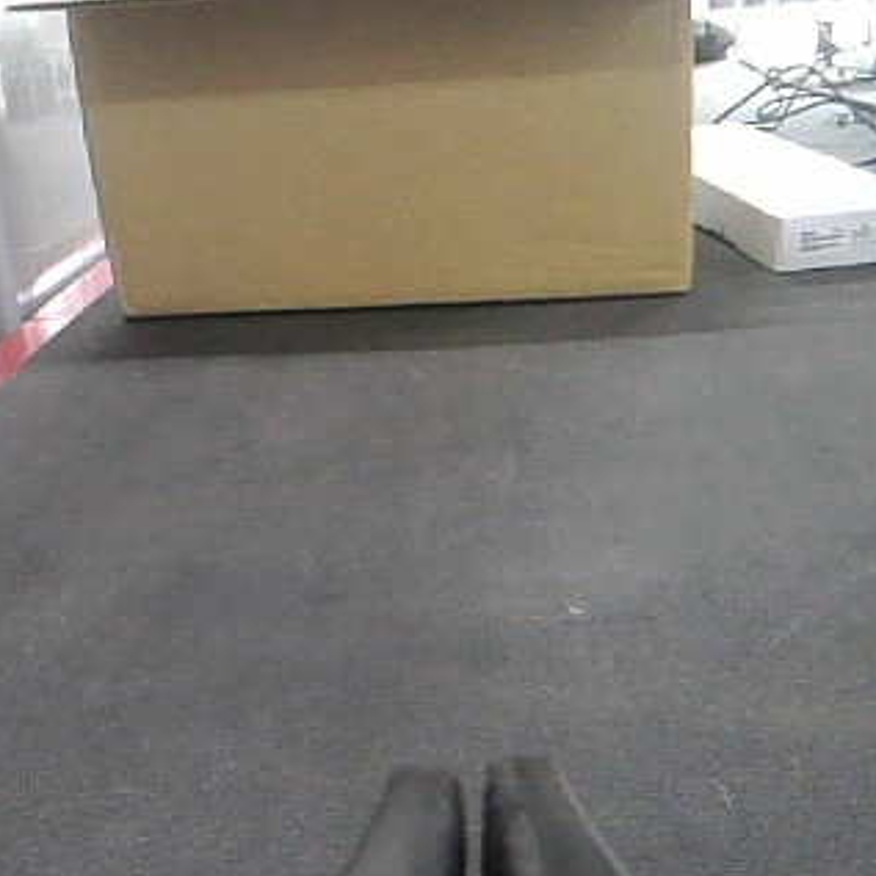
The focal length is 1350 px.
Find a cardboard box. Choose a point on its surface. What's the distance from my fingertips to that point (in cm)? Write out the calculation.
Where the fingertips would meet: pixel (475, 860), depth ≈ 12.0 cm
Cardboard box: pixel (443, 131), depth ≈ 103.6 cm
Ahead = object depth − fingertip depth = 103.6 − 12.0 = 91.6 cm
Right of the fingertips ≈ -2.3 cm
Down from the fingertips ≈ -33.0 cm
Total distance = √(ahead² + right² + down²) = √(91.6² + (-2.3)² + (-33.0)²) = 97.4 cm
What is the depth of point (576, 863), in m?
0.097
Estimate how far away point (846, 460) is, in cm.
70.6
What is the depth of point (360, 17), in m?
1.005
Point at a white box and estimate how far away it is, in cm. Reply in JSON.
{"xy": [800, 211], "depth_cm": 110.5}
